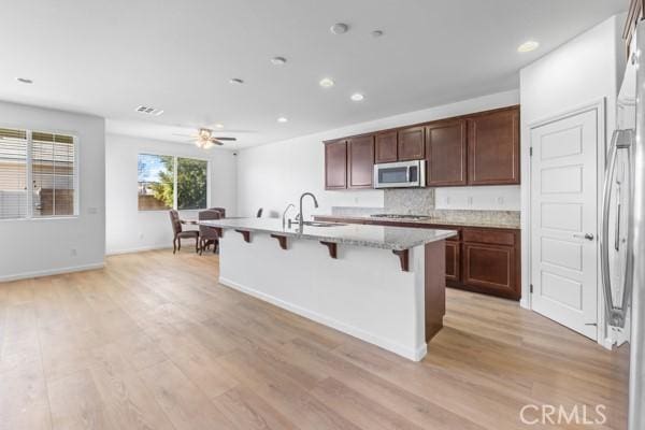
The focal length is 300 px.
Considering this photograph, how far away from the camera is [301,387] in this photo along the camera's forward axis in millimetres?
1940

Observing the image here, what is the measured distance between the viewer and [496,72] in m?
3.48

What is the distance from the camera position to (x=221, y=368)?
85.4 inches

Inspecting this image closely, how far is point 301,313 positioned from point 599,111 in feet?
10.6

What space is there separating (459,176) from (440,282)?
2032mm

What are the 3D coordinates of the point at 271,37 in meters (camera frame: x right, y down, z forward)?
(-0.46, -1.60, 2.71)

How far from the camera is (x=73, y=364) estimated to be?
2227 millimetres

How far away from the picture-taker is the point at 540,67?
3150mm

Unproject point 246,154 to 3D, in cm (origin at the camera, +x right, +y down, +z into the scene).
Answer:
(-218, -175, 866)

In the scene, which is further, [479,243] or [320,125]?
[320,125]

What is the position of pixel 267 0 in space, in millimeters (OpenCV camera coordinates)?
(-406, -1572, 2207)

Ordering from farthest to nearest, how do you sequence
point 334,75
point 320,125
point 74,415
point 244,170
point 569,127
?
point 244,170, point 320,125, point 334,75, point 569,127, point 74,415

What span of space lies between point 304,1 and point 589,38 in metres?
2.48

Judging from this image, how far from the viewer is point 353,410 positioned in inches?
68.0

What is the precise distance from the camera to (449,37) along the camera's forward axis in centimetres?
272

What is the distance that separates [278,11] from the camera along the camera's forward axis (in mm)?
2338

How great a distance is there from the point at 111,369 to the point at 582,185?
162 inches

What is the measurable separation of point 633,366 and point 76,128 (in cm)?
694

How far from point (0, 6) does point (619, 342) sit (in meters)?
5.48

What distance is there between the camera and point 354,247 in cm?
264

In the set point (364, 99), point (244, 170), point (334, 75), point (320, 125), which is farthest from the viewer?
point (244, 170)

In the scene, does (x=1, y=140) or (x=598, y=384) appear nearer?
(x=598, y=384)

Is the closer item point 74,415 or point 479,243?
point 74,415
